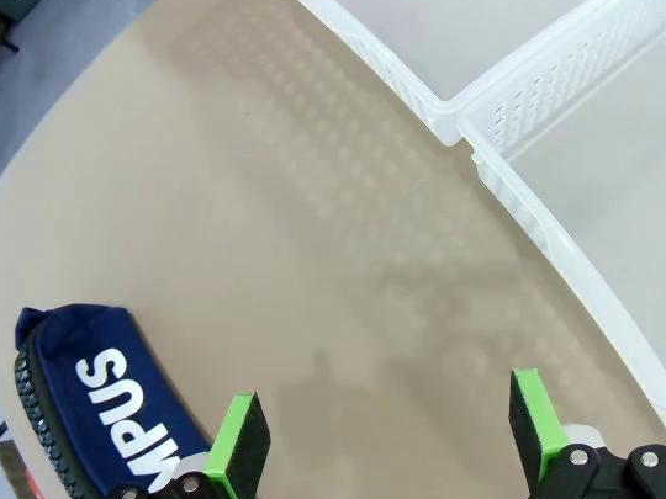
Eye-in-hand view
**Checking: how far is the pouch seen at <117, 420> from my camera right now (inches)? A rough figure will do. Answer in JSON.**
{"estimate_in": 9}

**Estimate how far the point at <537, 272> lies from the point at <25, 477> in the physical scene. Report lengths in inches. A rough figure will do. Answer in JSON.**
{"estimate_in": 72}

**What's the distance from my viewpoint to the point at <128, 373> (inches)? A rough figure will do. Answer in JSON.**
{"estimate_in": 10}

